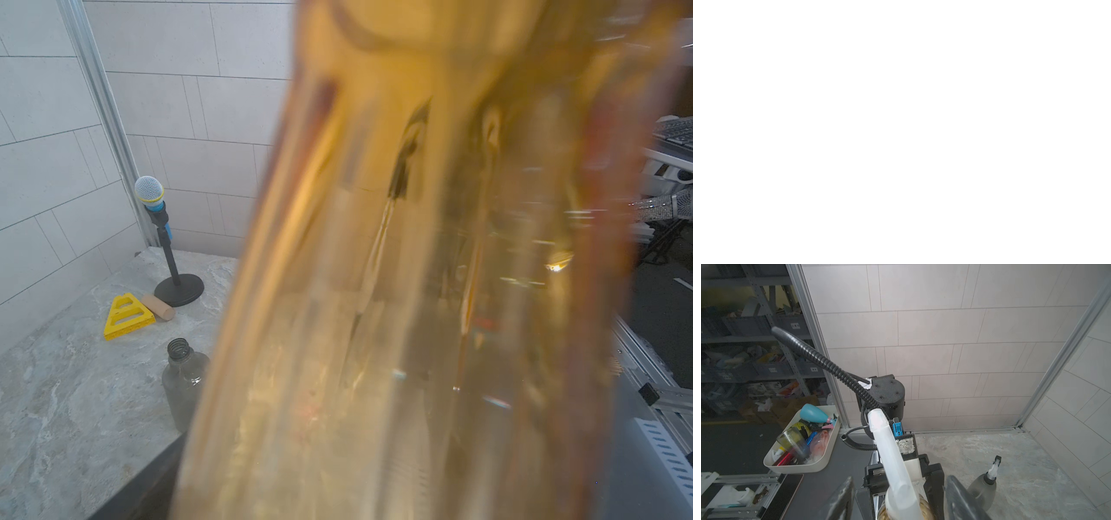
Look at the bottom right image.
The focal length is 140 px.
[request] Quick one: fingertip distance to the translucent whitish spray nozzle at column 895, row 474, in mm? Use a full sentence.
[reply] From the end effector fingertips to the translucent whitish spray nozzle at column 895, row 474 it is 5 millimetres.
